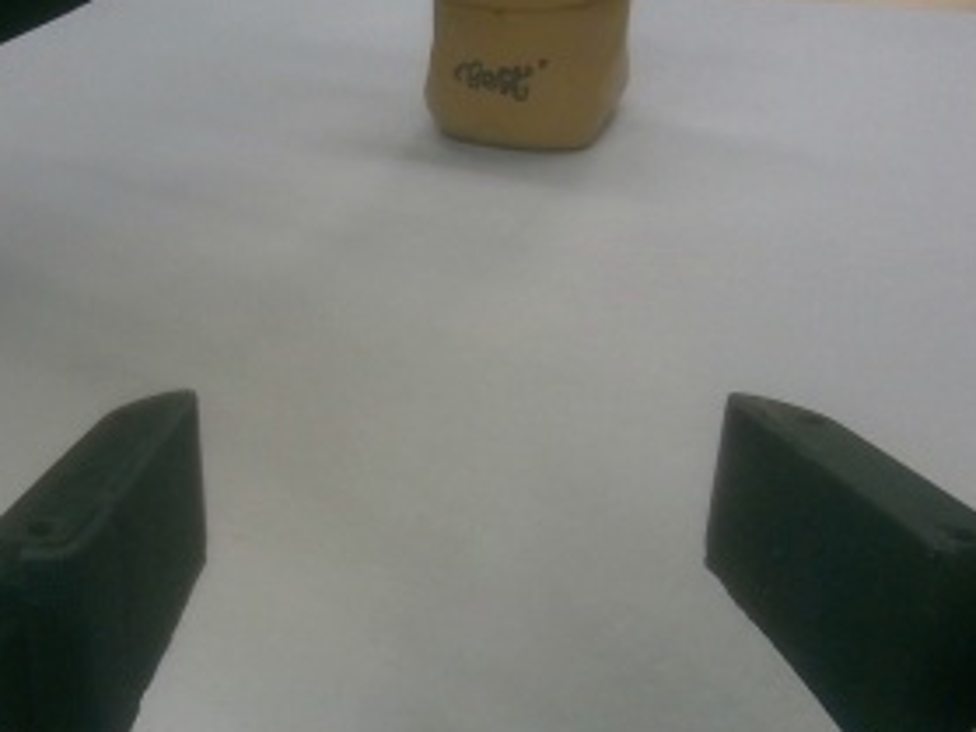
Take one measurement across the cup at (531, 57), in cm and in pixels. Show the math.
Actual size: about 7.7 cm
Edge pixels: (432, 57), (627, 57)
Apparent size = 627 - 432 = 195 px
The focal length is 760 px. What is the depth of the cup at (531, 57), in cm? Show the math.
Distance = focal length * actual size / apparent size = 760 * 7.7 / 195 = 30.0 cm
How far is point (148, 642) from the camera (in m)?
0.08
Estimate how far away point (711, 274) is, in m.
0.24
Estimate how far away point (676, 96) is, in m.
0.34
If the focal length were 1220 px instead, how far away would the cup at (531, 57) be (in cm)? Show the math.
Distance = focal length * actual size / apparent size = 1220 * 7.7 / 195 = 48.2 cm
